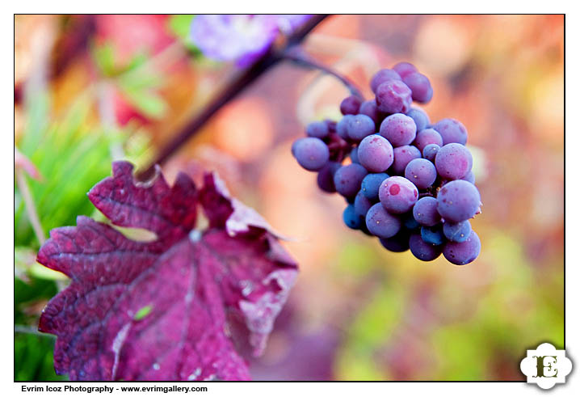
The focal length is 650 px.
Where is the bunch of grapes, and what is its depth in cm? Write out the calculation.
Pixel: (398, 169)
Opposite edges: (345, 99), (471, 261)
Size in the image = sqrt((471 - 345)**2 + (261 - 99)**2) = 205 px
True size ~ 5.9 cm
Distance from the camera = focal length * true size / size in the image = 650 * 5.9 / 205 = 18.7 cm
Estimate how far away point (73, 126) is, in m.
0.283
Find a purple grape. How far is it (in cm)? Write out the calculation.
Pixel: (458, 200)
Opposite edges: (439, 211), (477, 191)
Size in the image = sqrt((477 - 439)**2 + (211 - 191)**2) = 43 px
True size ~ 1.1 cm
Distance from the camera = focal length * true size / size in the image = 650 * 1.1 / 43 = 16.6 cm
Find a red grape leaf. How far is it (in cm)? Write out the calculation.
Pixel: (164, 283)
Opposite edges: (43, 312), (290, 259)
Size in the image = sqrt((290 - 43)**2 + (312 - 259)**2) = 253 px
True size ~ 8.5 cm
Distance from the camera = focal length * true size / size in the image = 650 * 8.5 / 253 = 21.8 cm
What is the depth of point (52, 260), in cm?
19.5
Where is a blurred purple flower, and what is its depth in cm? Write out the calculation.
Pixel: (241, 35)
Opposite edges: (193, 41), (309, 16)
Size in the image = sqrt((309 - 193)**2 + (41 - 16)**2) = 119 px
True size ~ 4.9 cm
Distance from the camera = focal length * true size / size in the image = 650 * 4.9 / 119 = 26.8 cm
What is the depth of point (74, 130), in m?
0.282
